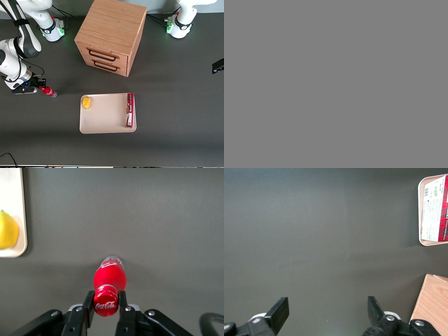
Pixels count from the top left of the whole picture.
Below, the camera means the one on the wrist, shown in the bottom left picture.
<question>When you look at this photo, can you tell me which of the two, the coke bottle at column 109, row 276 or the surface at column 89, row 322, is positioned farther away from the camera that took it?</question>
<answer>the coke bottle at column 109, row 276</answer>
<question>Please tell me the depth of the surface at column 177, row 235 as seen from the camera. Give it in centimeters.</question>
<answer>30.7 cm</answer>
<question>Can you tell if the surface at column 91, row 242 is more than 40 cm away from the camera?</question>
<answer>no</answer>
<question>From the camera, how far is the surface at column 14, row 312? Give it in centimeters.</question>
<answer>33.9 cm</answer>
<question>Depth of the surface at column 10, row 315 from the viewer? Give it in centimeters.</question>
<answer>34.0 cm</answer>
